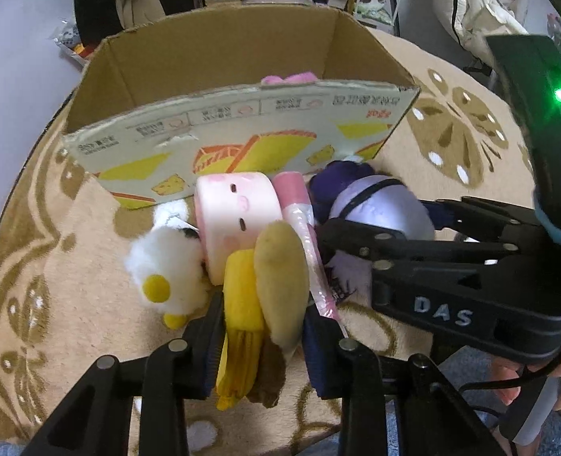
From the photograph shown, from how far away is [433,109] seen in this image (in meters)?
0.299

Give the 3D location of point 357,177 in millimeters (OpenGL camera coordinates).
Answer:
(55, 36, -166)

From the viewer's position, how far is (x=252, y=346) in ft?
0.300

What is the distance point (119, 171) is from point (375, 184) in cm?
17.0

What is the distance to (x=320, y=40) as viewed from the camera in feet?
0.706

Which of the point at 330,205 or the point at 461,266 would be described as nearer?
the point at 461,266

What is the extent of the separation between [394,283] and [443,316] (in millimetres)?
22

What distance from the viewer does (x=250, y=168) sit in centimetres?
19.2

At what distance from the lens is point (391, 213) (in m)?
0.135

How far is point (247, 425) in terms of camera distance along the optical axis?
0.146 meters

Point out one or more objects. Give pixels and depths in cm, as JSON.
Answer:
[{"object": "open cardboard box", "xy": [241, 150], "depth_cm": 16.6}, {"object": "beige patterned rug", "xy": [78, 294], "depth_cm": 15.6}, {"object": "pink-faced cushion plush", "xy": [234, 218], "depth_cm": 14.7}, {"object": "doll", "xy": [381, 202], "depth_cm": 13.9}, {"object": "white fluffy plush", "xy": [162, 265], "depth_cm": 13.0}]

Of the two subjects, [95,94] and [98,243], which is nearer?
[95,94]

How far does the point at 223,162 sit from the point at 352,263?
0.114 m

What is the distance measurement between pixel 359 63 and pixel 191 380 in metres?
0.270

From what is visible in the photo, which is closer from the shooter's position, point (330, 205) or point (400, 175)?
point (330, 205)

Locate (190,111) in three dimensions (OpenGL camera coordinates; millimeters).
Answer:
(-47, 63, -115)

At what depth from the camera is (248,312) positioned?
3.64 inches

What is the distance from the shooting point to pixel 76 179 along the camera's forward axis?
206mm
